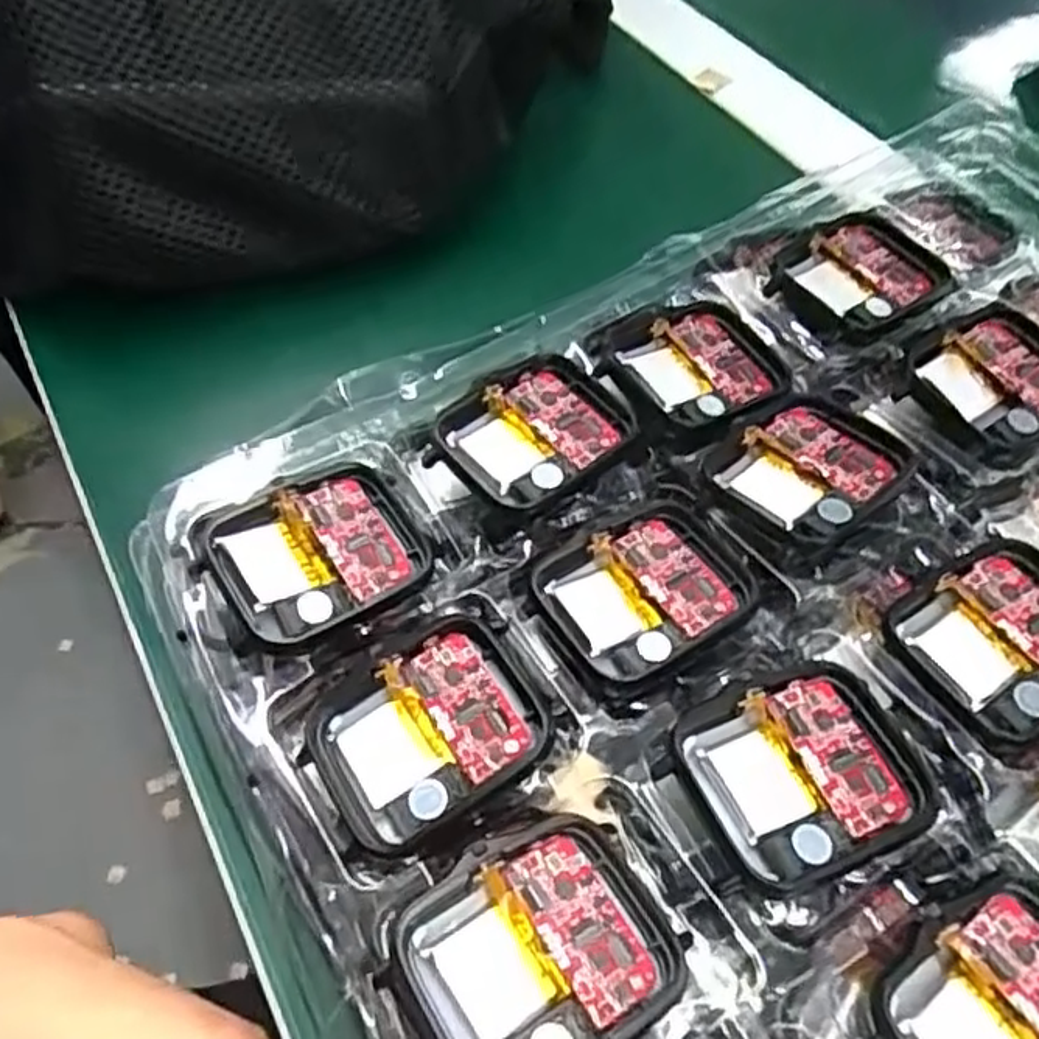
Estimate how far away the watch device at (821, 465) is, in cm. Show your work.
Opposite edges: (738, 423), (875, 514)
True size ≈ 3.9 cm
Size in the image = sqrt((875 - 738)^2 + (514 - 423)^2) = 164 px
Focal length ≈ 910 px
Depth = focal length * true size / size in the image = 910 * 3.9 / 164 = 21.6 cm
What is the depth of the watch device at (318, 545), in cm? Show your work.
Opposite edges: (227, 602), (404, 508)
True size ≈ 4.4 cm
Size in the image = sqrt((404 - 227)^2 + (602 - 508)^2) = 200 px
Depth = focal length * true size / size in the image = 910 * 4.4 / 200 = 20.0 cm
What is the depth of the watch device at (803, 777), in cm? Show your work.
Opposite edges: (752, 679), (857, 867)
True size ≈ 4.1 cm
Size in the image = sqrt((857 - 752)^2 + (867 - 679)^2) = 215 px
Depth = focal length * true size / size in the image = 910 * 4.1 / 215 = 17.4 cm
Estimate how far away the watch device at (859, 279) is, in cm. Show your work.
Opposite edges: (798, 235), (903, 325)
True size ≈ 3.8 cm
Size in the image = sqrt((903 - 798)^2 + (325 - 235)^2) = 138 px
Depth = focal length * true size / size in the image = 910 * 3.8 / 138 = 25.1 cm
